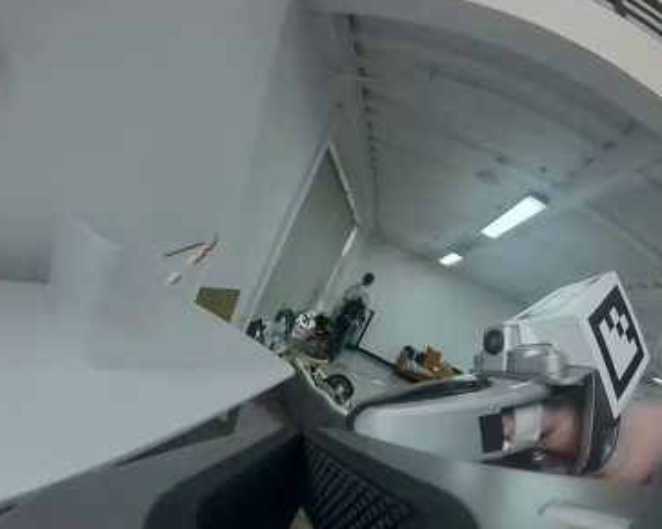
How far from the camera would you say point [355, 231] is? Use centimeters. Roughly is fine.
560cm.

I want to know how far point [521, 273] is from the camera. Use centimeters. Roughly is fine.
428cm.

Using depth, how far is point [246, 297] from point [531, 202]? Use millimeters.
2422mm.

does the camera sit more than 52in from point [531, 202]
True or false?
True.

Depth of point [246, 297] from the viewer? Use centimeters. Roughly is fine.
211cm.

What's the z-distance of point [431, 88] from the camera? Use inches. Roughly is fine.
74in.

